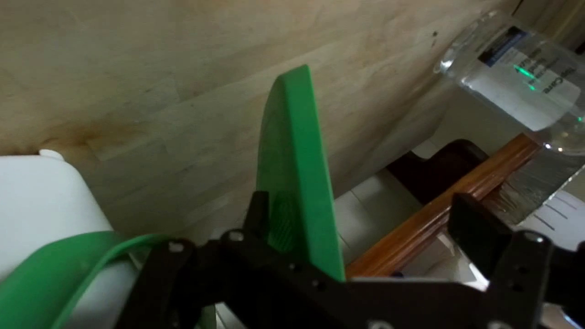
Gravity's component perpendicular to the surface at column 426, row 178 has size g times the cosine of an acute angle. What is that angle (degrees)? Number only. 89
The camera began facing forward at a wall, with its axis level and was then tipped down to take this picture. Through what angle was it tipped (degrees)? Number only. 25
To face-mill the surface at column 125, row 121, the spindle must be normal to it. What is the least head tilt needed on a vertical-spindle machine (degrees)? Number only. 0
